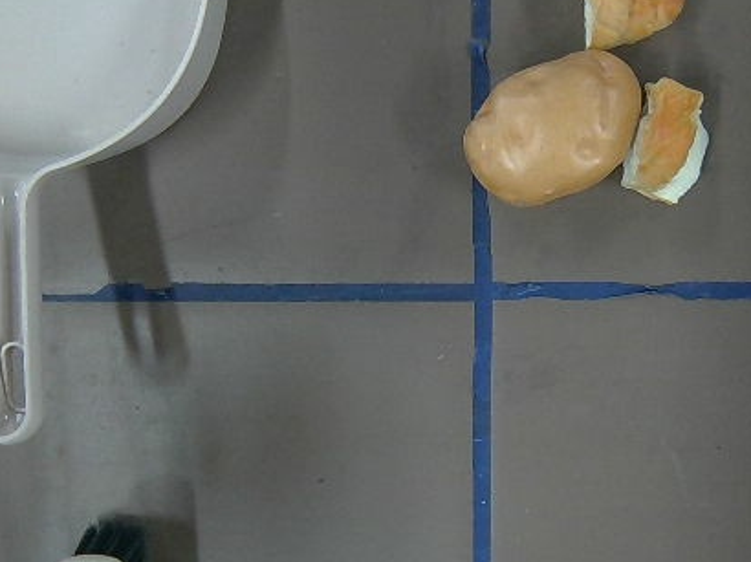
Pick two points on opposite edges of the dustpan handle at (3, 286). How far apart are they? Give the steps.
True size ≈ 12.7 cm
Opposite edges: (0, 177), (9, 442)
Size in the image = √((9 - 0)² + (442 - 177)²) = 265 px
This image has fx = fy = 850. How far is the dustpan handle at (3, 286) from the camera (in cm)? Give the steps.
Distance from the camera = focal length × true size / size in the image = 850 × 12.7 / 265 = 40.7 cm
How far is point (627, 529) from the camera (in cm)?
49.3
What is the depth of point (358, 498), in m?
0.494
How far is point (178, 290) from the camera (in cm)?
47.9
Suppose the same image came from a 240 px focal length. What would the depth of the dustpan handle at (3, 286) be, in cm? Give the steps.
Distance from the camera = focal length × true size / size in the image = 240 × 12.7 / 265 = 11.5 cm
